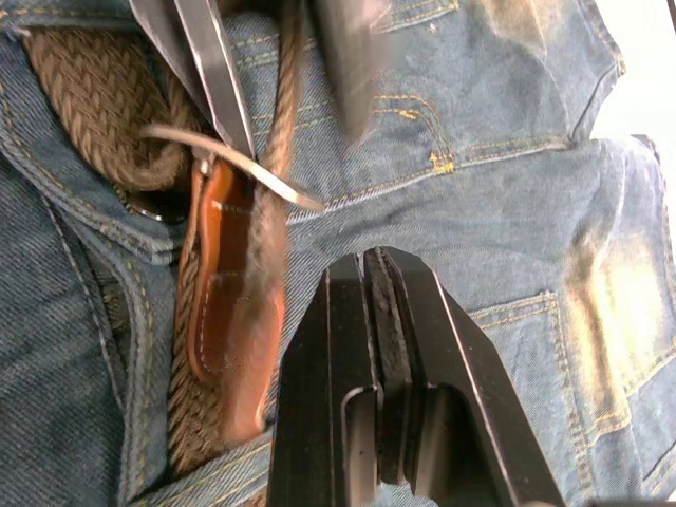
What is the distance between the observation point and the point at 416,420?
65 millimetres

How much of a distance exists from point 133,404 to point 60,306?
3.3cm

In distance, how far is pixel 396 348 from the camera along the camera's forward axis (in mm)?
67

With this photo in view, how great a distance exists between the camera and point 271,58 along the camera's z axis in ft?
0.54

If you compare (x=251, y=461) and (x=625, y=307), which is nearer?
(x=251, y=461)

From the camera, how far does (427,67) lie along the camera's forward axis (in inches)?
9.10

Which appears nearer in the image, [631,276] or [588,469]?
[588,469]

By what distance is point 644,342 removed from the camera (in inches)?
13.34

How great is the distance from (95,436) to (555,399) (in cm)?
24.4

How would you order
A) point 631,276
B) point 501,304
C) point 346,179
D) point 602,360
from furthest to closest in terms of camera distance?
point 631,276 > point 602,360 > point 501,304 > point 346,179

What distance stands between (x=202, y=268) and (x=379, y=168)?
102mm

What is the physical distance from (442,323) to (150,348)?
86 mm

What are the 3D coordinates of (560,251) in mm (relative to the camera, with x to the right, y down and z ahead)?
(143, 3, 270)

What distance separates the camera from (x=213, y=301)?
123 mm

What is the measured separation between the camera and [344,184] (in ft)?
0.59

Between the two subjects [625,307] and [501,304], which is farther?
[625,307]

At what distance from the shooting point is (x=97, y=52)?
122mm

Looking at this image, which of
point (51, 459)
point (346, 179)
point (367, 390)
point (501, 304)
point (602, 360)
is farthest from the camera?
point (602, 360)

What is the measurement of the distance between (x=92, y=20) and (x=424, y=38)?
0.17 metres

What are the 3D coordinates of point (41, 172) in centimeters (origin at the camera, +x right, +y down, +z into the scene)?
(-8.0, -2.0, 11.2)

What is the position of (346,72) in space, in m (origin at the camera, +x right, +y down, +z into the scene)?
(0.002, -0.044, 0.105)

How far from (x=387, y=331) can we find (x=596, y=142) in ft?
0.94

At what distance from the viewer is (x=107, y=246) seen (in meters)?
0.12
